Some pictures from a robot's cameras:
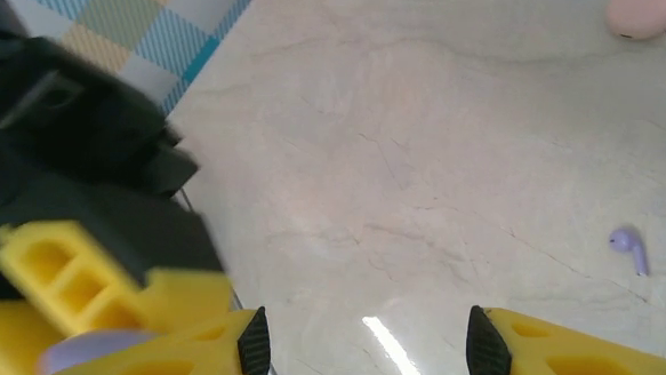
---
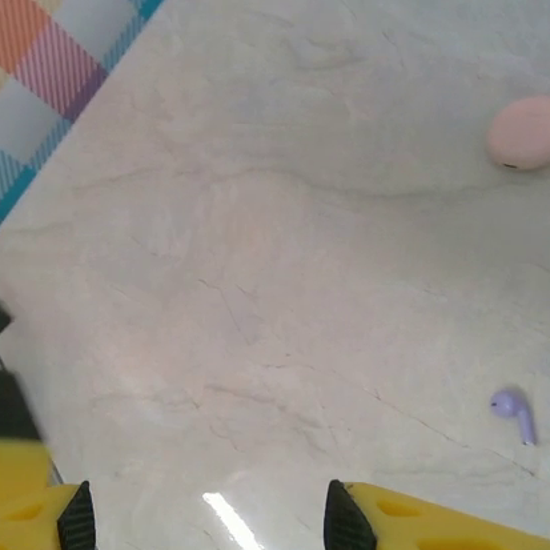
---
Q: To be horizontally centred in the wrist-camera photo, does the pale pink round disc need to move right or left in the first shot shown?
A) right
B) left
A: B
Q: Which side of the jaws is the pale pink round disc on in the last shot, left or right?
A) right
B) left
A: A
